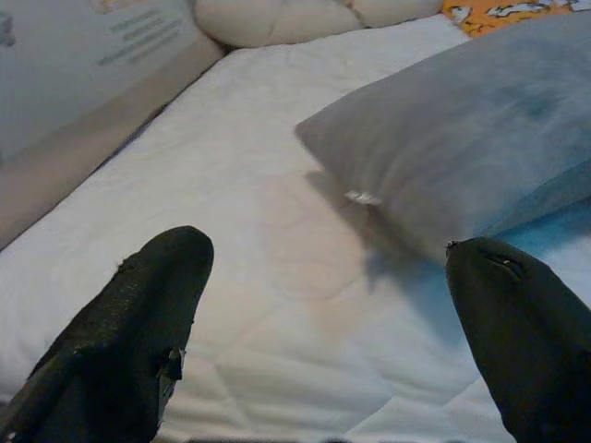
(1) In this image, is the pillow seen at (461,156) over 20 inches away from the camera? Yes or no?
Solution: no
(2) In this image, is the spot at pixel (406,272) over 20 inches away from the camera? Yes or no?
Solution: no
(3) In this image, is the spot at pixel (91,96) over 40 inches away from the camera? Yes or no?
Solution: no
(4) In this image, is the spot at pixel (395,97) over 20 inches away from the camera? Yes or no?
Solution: no
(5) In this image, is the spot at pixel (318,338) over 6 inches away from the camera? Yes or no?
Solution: yes
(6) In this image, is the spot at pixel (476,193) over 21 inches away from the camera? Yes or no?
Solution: no
